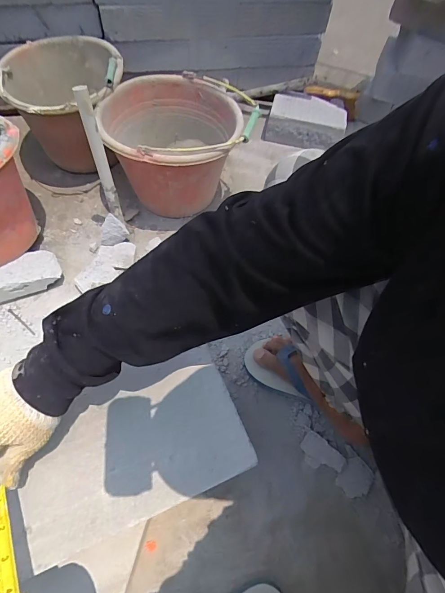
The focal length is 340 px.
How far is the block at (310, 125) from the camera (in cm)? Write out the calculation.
Edge pixels: (269, 114), (345, 130)
Actual span ≈ 21.5 cm
Apparent span = √((345 - 269)² + (130 - 114)²) = 78 px
Distance from the camera = focal length × actual span / apparent span = 340 × 21.5 / 78 = 93.7 cm
